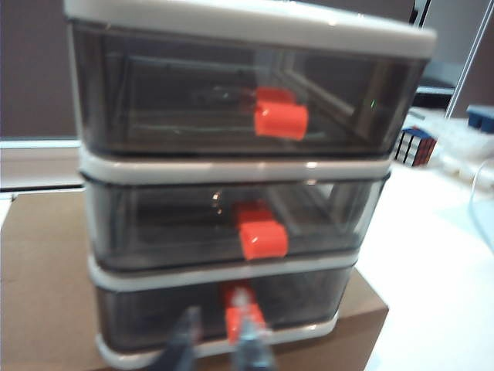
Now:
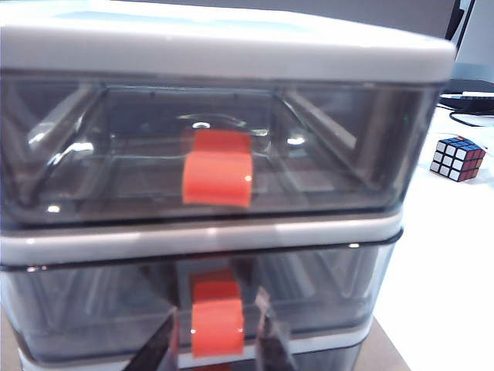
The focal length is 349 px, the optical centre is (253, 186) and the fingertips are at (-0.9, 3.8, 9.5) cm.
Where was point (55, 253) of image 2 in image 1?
[153, 176]
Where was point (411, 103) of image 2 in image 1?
[403, 75]
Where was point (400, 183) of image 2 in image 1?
[390, 138]
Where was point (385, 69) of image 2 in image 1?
[389, 48]
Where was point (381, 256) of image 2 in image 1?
[374, 191]
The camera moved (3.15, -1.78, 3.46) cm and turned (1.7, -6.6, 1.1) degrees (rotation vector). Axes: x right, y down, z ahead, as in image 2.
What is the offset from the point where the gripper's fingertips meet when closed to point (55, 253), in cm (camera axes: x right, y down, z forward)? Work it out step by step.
Same point in image 1: (153, 176)
Lens distortion: small
Without the rotation = (153, 176) rotated by (-1.7, 6.6, -1.1) degrees = (195, 188)
Parallax in x = 195 - 55 = 140 px
Pixels from centre = 195 - 253 = -58 px
Depth = (focal length * move right - pixels from centre * move ahead) / parallax = (349 * 3.15 - (-58) * 3.46) / 140 = (1099.35 - (-200.68)) / 140 = 1300.03 / 140 = 9.3 cm
Right of the camera = (x - centre x) * depth / focal length = (55 - 253) * 9.3 / 349 = -5.3 cm
Down from the camera = (y - centre y) * depth / focal length = (253 - 186) * 9.3 / 349 = 1.8 cm
Offset = (right, down, depth) - fingertips = (-5.3, 1.8, 9.3) - (-0.9, 3.8, 9.5) = (-4.4, -2.0, -0.2) cm
Is that point where the fingertips would close? maybe
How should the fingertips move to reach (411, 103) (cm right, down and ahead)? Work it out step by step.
Same point in image 1: (403, 75)
Lens distortion: small
Without the rotation = (403, 75) rotated by (-1.7, 6.6, -1.1) degrees = (449, 77)
Parallax in x = 449 - 411 = 38 px
Pixels from centre = 449 - 253 = 196 px
Depth = (focal length * move right - pixels from centre * move ahead) / parallax = (349 * 3.15 - 196 * 3.46) / 38 = (1099.35 - 678.16) / 38 = 421.19 / 38 = 11.1 cm
Right of the camera = (x - centre x) * depth / focal length = (411 - 253) * 11.1 / 349 = 5.0 cm
Down from the camera = (y - centre y) * depth / focal length = (103 - 186) * 11.1 / 349 = -2.6 cm
Offset = (right, down, depth) - fingertips = (5.0, -2.6, 11.1) - (-0.9, 3.8, 9.5) = (5.9, -6.4, 1.6) cm
Is that point where the fingertips would close? no
